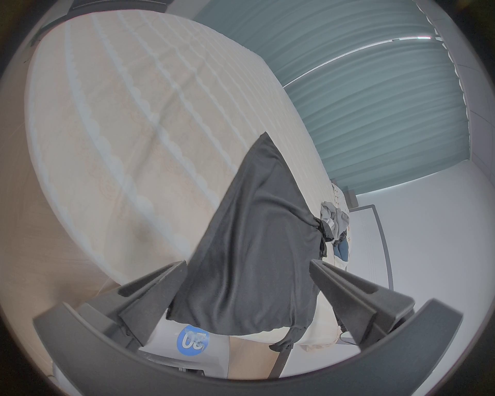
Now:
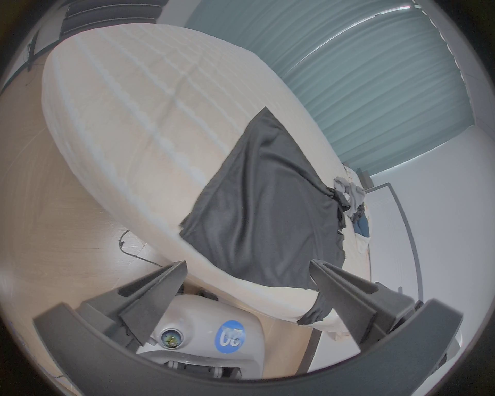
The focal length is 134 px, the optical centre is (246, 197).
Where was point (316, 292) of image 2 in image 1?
[289, 328]
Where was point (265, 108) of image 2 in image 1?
[265, 134]
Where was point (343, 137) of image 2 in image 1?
[336, 155]
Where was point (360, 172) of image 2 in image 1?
[347, 190]
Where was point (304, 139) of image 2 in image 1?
[299, 163]
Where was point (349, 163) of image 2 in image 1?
[337, 180]
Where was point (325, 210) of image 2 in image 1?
[308, 244]
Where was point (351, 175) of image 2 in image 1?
[338, 194]
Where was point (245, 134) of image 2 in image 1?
[238, 176]
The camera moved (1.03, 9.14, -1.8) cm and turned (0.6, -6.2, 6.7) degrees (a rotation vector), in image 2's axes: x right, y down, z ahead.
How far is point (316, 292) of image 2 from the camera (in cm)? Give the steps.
Same point in image 1: (289, 328)
Lens distortion: too large to triangulate
Depth by eye ~ 25.1 cm
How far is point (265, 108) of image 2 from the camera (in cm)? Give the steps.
Same point in image 1: (265, 134)
Lens distortion: too large to triangulate
Depth by eye ~ 35.2 cm
